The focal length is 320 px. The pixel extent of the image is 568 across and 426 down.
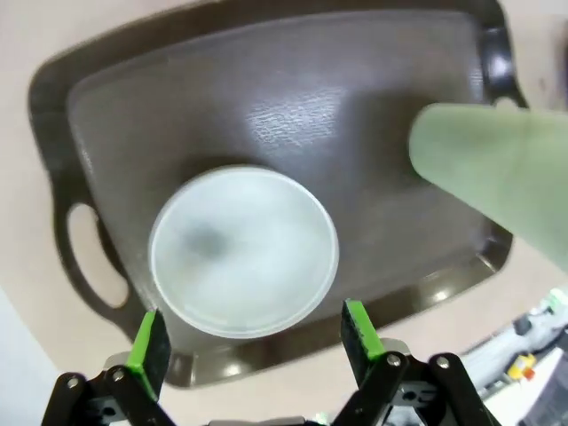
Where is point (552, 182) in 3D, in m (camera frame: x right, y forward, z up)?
(0.126, 0.108, 0.017)

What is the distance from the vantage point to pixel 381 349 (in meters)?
0.105

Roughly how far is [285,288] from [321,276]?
0.030 meters

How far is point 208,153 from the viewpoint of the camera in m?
0.216

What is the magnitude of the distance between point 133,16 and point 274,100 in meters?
0.116

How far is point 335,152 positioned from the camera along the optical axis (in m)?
0.233

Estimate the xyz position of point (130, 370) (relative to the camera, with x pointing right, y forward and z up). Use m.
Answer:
(-0.052, 0.097, -0.053)

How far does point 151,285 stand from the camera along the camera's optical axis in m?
0.244

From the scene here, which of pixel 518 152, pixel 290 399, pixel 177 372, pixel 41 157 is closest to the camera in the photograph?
pixel 518 152

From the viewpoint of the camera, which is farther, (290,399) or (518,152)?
(290,399)

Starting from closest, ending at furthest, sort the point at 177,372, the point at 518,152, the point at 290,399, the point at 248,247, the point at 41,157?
the point at 518,152 < the point at 41,157 < the point at 248,247 < the point at 177,372 < the point at 290,399

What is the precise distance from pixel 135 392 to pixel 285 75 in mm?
200

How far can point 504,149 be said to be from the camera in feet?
0.461

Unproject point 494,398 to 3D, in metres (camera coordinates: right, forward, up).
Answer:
(0.674, 0.725, -0.553)

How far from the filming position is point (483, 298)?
0.351 meters

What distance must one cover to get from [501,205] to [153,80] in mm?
227

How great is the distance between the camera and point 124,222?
0.725 feet

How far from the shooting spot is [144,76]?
188 millimetres

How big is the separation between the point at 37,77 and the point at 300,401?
407 millimetres

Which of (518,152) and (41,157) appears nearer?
(518,152)

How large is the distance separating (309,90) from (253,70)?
0.041 metres

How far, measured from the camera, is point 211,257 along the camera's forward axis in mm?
231
